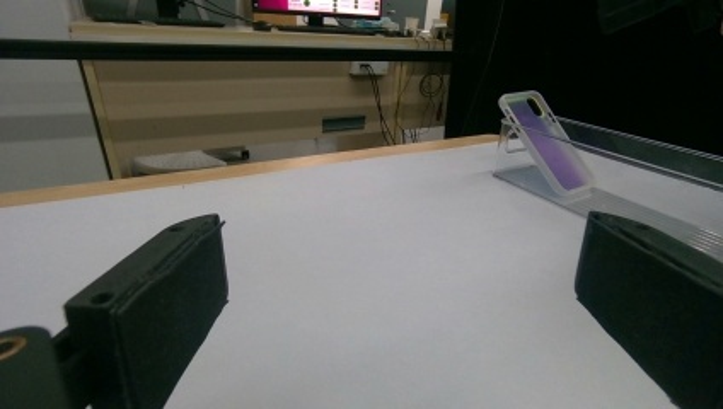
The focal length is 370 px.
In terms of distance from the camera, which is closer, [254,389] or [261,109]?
[254,389]

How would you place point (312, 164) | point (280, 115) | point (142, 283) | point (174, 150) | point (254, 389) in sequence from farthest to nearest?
point (280, 115) → point (174, 150) → point (312, 164) → point (254, 389) → point (142, 283)

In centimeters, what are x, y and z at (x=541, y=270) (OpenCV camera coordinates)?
(14.4, 5.3, 29.1)

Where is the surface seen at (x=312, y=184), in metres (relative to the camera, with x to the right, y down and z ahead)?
(-0.054, -0.021, 0.419)

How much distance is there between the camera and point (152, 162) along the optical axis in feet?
5.515

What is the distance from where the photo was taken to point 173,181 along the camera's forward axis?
18.03 inches

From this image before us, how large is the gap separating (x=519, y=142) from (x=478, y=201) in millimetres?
104

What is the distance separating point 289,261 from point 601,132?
39.1 cm

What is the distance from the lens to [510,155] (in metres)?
0.460

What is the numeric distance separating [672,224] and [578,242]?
0.431 feet

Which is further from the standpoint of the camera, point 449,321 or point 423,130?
point 423,130

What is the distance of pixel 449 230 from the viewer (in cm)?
34.2

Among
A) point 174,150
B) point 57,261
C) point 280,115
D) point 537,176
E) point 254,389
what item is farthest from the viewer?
point 280,115

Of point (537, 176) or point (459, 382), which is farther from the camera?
point (537, 176)

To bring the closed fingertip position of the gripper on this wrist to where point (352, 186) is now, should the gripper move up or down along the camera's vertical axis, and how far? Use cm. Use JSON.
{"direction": "up", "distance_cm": 2.6}

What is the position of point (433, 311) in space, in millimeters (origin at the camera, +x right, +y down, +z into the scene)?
(48, 71, 242)

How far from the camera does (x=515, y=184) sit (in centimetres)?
45.5

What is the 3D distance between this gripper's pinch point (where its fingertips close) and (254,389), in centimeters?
12.8

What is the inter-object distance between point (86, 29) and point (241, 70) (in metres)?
0.456

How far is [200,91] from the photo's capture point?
130.1 centimetres

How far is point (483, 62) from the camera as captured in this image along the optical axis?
133.2 centimetres

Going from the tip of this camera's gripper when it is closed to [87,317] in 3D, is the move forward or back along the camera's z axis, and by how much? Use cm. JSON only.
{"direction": "back", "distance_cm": 5.8}

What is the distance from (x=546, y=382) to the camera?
0.644 ft

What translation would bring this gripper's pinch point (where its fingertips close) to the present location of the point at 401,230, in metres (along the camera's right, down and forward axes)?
(0.027, 0.018, 0.225)

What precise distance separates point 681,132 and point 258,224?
0.978 meters

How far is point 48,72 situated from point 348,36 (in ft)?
3.194

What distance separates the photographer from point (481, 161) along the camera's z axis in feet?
1.745
